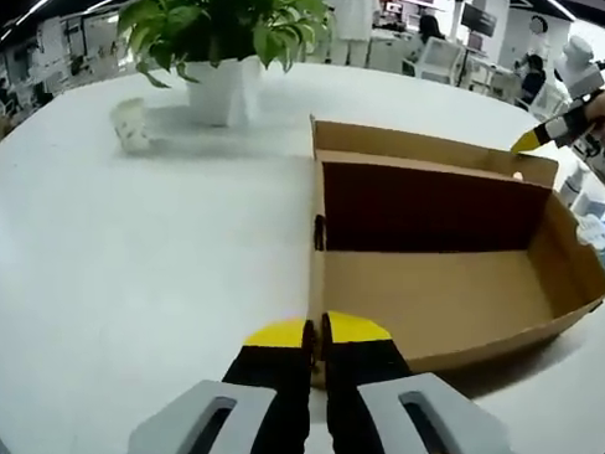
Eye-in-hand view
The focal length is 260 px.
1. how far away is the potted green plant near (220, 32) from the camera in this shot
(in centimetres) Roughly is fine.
29 cm
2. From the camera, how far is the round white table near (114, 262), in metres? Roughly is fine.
0.23 m
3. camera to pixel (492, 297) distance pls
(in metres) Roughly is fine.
0.20 m
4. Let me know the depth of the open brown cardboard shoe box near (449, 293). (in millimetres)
211 mm
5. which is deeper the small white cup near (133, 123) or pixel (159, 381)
The small white cup near (133, 123)
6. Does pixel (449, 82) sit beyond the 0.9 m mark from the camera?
Yes
